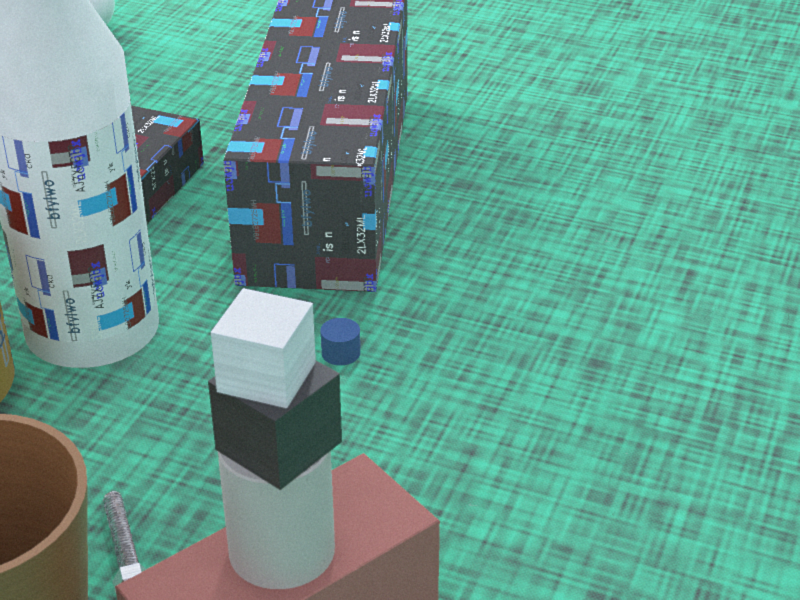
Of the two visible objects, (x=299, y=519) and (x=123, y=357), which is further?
(x=123, y=357)

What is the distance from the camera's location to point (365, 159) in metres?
0.657

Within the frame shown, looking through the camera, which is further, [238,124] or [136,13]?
[136,13]

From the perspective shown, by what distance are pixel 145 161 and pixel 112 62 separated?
0.157 metres

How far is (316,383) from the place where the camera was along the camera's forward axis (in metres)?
0.450

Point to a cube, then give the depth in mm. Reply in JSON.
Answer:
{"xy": [279, 429], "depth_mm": 440}

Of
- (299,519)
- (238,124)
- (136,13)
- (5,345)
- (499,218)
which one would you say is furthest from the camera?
(136,13)

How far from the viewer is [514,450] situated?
23.91 inches

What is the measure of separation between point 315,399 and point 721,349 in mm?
275

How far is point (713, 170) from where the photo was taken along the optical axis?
0.786m

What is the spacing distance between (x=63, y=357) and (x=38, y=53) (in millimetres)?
150

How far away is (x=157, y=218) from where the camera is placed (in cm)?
75.0

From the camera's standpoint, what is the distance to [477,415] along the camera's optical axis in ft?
2.051

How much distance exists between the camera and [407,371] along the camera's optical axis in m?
0.649

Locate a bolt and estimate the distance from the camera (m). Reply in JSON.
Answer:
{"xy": [121, 538], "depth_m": 0.554}

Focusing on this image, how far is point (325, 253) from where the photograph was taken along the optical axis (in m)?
0.685

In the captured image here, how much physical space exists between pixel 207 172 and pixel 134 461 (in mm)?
230

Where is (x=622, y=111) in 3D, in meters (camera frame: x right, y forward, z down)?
(0.130, 0.838, -0.110)

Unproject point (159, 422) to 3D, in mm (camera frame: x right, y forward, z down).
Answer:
(-105, 622, 53)
